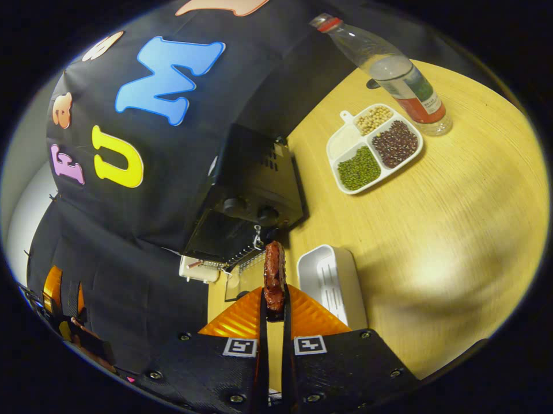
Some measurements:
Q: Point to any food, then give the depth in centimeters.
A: 274,275, 11 cm
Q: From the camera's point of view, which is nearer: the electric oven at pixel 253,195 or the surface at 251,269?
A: electric oven at pixel 253,195
